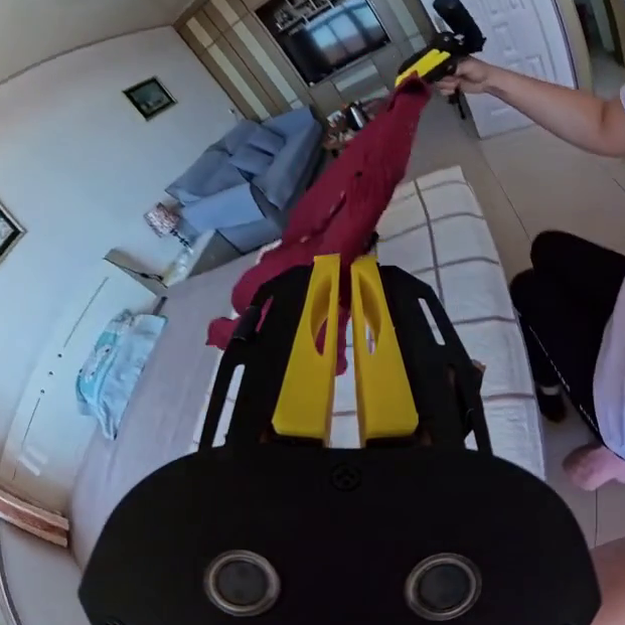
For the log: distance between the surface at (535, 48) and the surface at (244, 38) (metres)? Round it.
about 3.2 meters
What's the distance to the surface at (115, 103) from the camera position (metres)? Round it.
about 1.7 meters
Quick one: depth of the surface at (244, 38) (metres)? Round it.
about 2.3 meters
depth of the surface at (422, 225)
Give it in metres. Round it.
about 0.8 meters
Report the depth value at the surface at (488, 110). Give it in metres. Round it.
about 1.4 meters
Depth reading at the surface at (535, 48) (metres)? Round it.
about 0.9 meters
